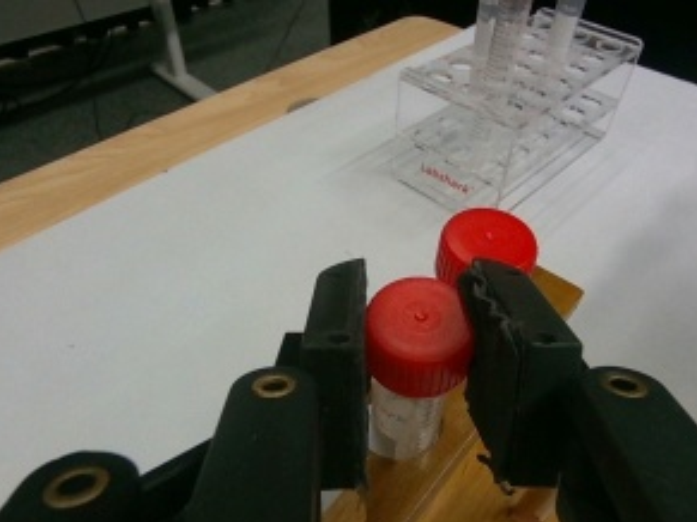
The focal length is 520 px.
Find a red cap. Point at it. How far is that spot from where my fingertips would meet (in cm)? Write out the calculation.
Where the fingertips would meet: at (413, 322), depth ≈ 11.4 cm
Red cap: at (415, 322), depth ≈ 8.2 cm
Ahead = object depth - fingertip depth = 8.2 - 11.4 = -3.2 cm
Right of the fingertips ≈ -0.2 cm
Down from the fingertips ≈ -0.2 cm
Distance = sqrt(ahead^2 + right^2 + down^2) = sqrt((-3.2)^2 + (-0.2)^2 + (-0.2)^2) = 3.2 cm
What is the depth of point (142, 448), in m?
0.21
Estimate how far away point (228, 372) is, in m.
0.24
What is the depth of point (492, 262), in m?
0.09
